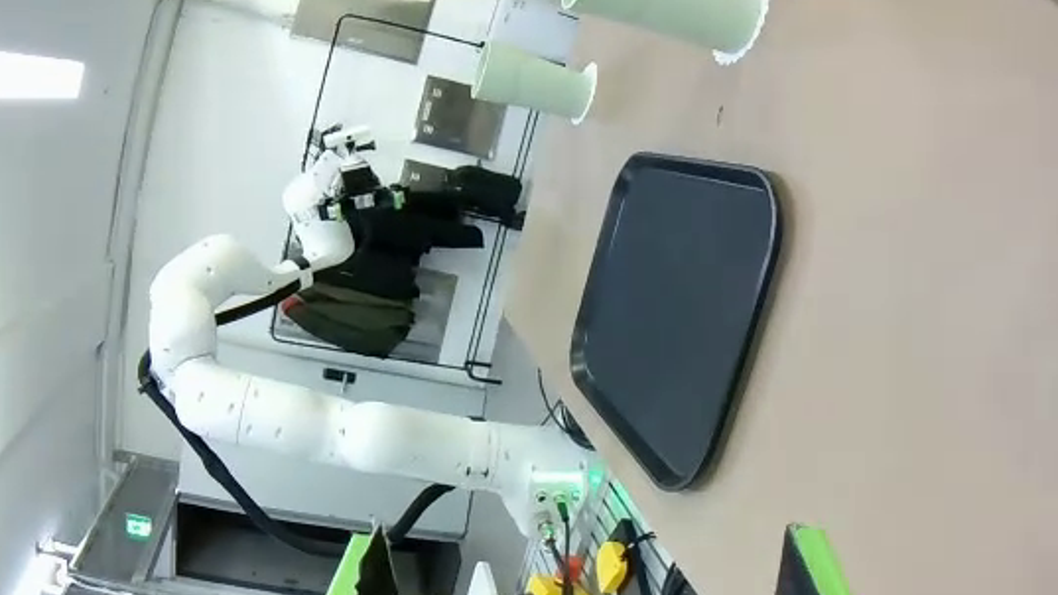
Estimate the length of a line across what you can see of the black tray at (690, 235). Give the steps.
Physical span ≈ 26.5 cm
Edges: (630, 452), (712, 162)
Span in the image = √((712 - 630)² + (452 - 162)²) = 301 px
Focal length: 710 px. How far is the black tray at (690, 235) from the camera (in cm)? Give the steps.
Distance = focal length × physical span / span in the image = 710 × 26.5 / 301 = 62.5 cm
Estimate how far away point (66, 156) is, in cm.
270.8
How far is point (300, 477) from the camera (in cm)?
435.7
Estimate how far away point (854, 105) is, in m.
0.43
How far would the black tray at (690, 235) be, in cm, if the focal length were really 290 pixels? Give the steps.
Distance = focal length × physical span / span in the image = 290 × 26.5 / 301 = 25.5 cm
